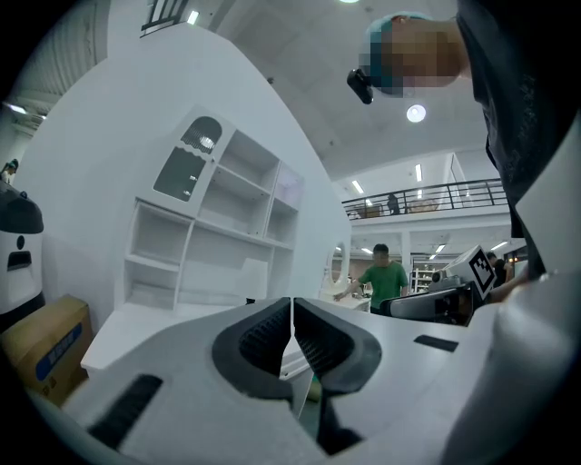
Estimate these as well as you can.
Input: Does pixel (334, 173) appear closer to the camera than pixel (273, 123) in this picture? Yes or no?
Output: No.
Input: How far into the scene is pixel (394, 189), counting from the camera? A rough figure will do.
Output: Approx. 426 cm.
Input: What is the distance between the camera and pixel (208, 165)? A rough figure will do.
Output: Approx. 61 cm.
Input: Depth-wise, which is further back, pixel (349, 226) or pixel (223, 238)?
Output: Pixel (349, 226).
Input: please estimate depth for pixel (386, 140)
A rough figure will do.
Output: Approx. 384 cm.
Input: Report the point-to-point distance between pixel (394, 189) and pixel (208, 165). A rough figure will do.
Output: Approx. 572 cm.
